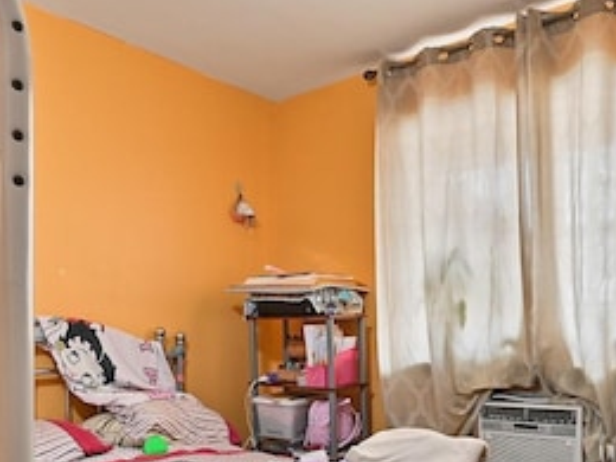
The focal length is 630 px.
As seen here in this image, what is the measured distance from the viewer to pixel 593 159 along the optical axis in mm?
2697

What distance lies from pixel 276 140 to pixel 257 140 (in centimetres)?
13

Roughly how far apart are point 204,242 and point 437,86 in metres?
1.61

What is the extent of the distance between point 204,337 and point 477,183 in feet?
6.01

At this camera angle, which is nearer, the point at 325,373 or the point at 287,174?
the point at 325,373

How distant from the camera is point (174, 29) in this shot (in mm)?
3489

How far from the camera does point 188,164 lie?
3849 millimetres

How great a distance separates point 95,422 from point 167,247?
1.08 metres

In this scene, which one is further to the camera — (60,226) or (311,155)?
(311,155)

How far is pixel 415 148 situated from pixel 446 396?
1312mm

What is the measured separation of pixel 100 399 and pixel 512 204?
85.0 inches

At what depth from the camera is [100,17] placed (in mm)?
3406

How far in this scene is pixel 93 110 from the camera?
11.3 feet

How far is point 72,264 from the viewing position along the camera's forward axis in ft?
10.6

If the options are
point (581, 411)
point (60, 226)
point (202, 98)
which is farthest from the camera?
point (202, 98)

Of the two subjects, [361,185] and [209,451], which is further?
[361,185]

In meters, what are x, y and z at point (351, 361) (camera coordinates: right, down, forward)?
(0.25, 0.74, 3.41)

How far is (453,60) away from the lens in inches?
130

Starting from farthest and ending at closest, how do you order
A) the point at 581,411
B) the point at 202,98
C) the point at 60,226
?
1. the point at 202,98
2. the point at 60,226
3. the point at 581,411

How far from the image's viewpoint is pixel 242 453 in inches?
110

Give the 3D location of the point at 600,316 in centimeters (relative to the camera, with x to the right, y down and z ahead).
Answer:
(128, 37, 258)

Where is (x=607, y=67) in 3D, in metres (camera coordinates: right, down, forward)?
(1.31, -0.69, 2.73)

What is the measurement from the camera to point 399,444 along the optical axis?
1958 mm
